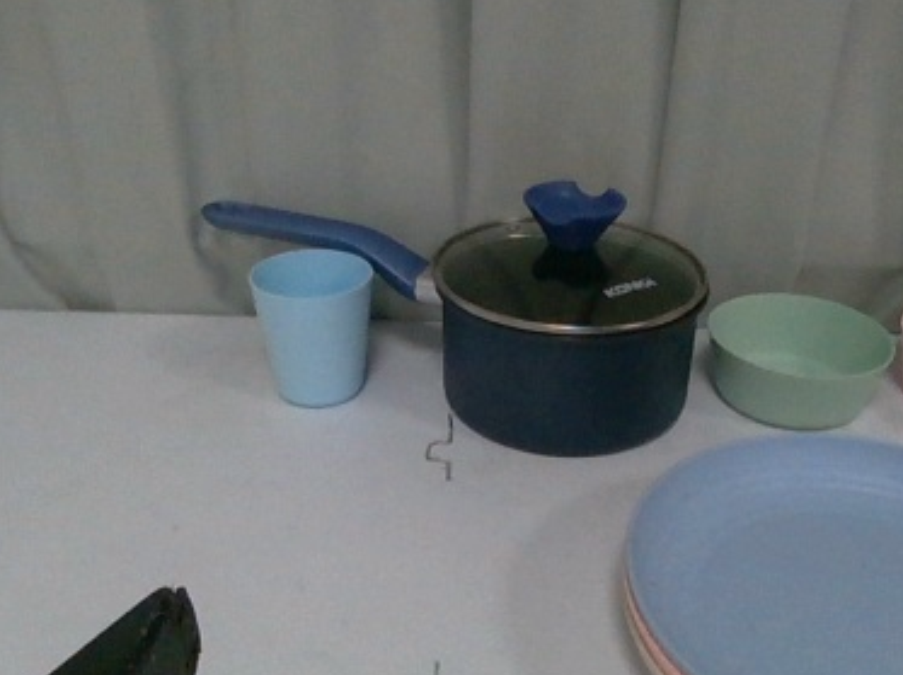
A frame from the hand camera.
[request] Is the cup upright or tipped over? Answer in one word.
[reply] Upright
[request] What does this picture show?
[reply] A light blue cup, a dark saucepan with a glass lid, a green bowl and a stack of plates sit on a white surface in front of a pale grey-green curtain.
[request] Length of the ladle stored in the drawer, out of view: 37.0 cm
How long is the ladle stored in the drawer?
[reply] 37.0 cm
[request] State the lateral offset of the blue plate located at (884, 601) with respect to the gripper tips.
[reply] Best guess: 0.183 m right.
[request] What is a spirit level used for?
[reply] It is used to check whether a surface is perfectly horizontal or vertical.
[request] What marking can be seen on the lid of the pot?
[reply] There is pale brand lettering that looks like "KONKA" on the glass.
